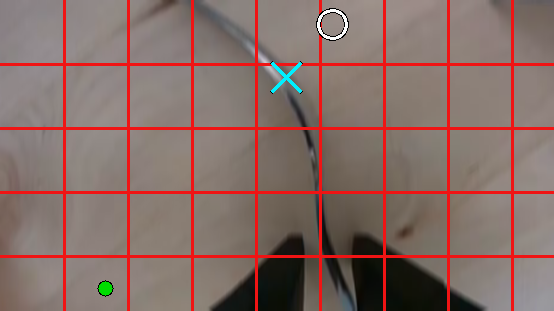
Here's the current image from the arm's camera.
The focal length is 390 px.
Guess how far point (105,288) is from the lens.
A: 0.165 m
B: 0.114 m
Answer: B
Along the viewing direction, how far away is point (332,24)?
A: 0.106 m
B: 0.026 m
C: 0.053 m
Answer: A
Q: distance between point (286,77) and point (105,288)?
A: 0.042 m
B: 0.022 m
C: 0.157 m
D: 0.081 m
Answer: D
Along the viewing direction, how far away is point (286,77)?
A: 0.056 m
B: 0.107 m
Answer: B
